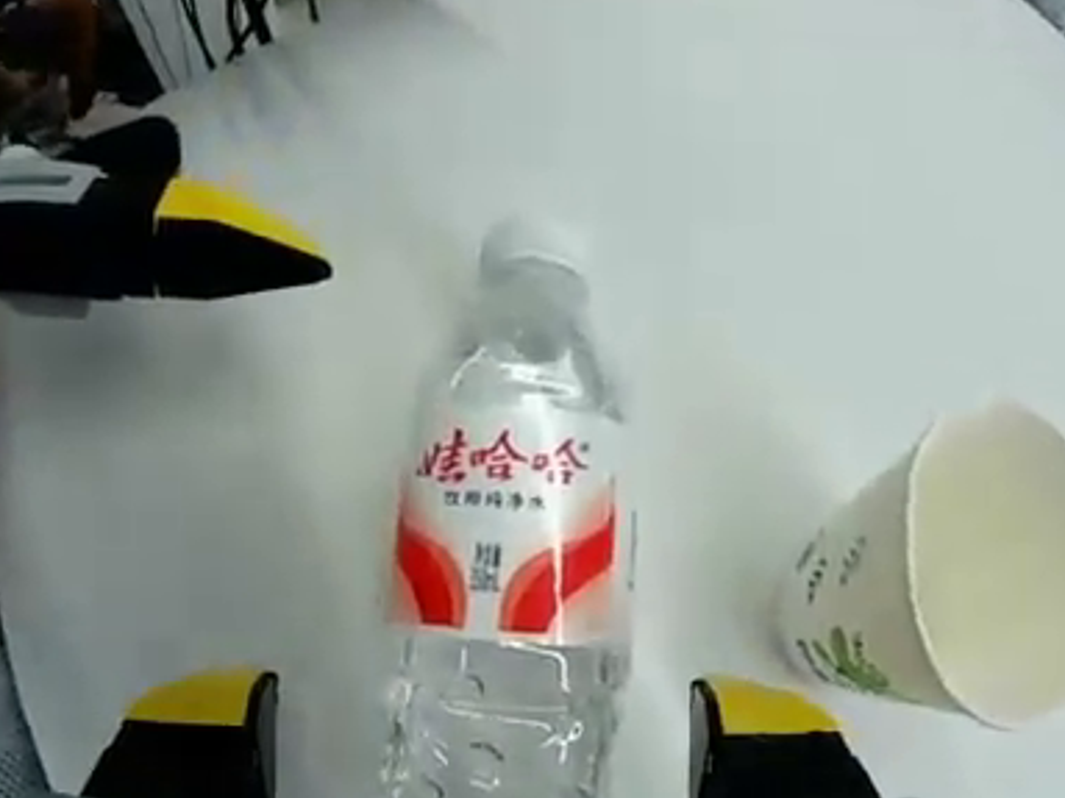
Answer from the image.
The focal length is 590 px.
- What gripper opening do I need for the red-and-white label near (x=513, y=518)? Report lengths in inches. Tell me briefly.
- The breadth of the red-and-white label near (x=513, y=518) is about 1.9 inches.
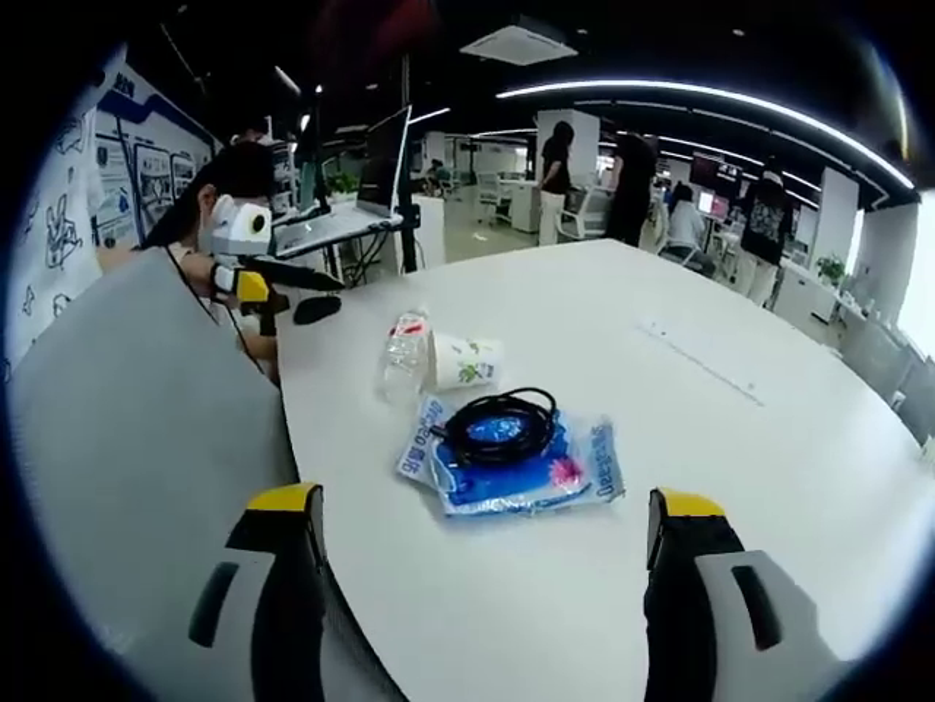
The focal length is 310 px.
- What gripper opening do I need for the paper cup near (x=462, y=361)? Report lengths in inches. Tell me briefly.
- The breadth of the paper cup near (x=462, y=361) is about 2.1 inches.
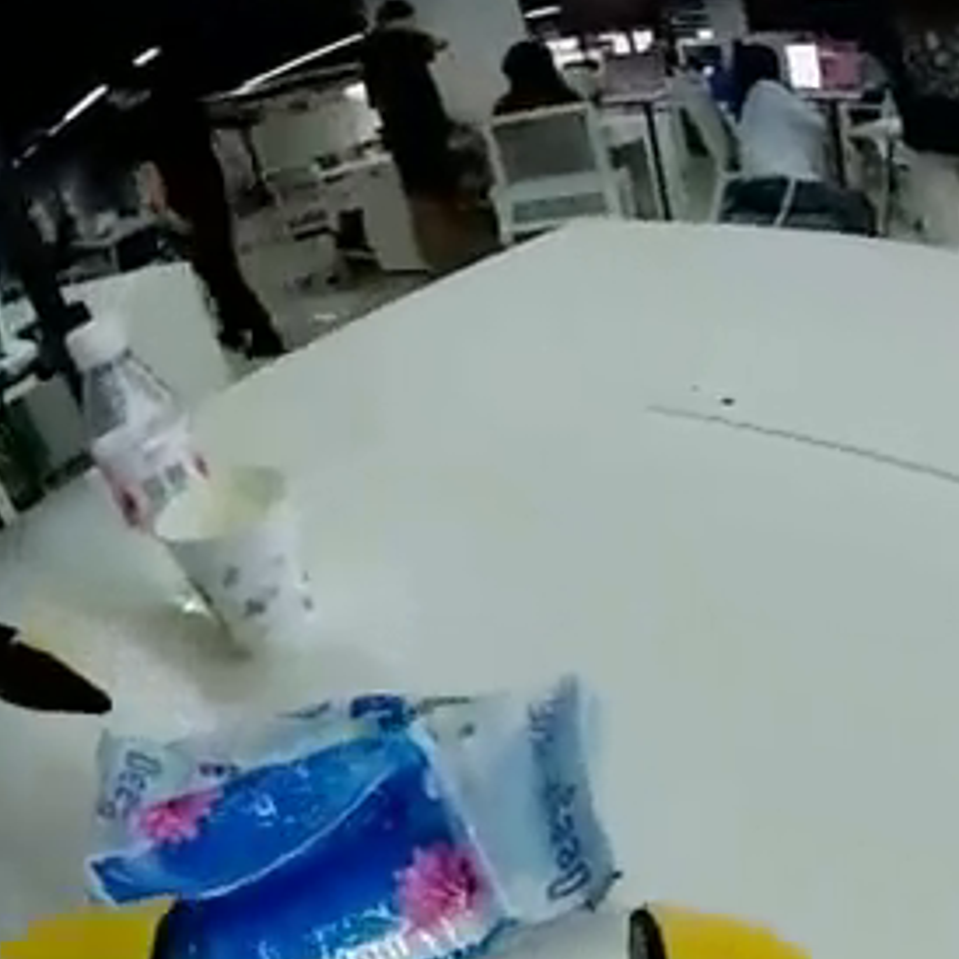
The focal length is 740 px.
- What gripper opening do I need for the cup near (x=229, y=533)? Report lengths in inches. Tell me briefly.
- The breadth of the cup near (x=229, y=533) is about 2.2 inches.
